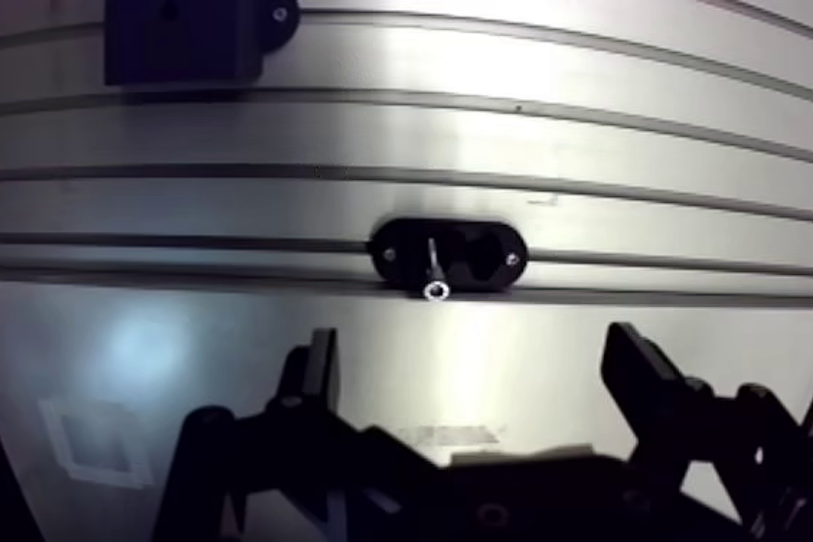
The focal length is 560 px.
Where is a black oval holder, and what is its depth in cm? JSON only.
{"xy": [449, 257], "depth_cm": 35.6}
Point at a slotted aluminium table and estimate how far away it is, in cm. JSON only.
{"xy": [633, 157], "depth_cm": 34.4}
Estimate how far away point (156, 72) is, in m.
0.255
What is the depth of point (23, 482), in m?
0.440
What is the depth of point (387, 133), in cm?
33.8
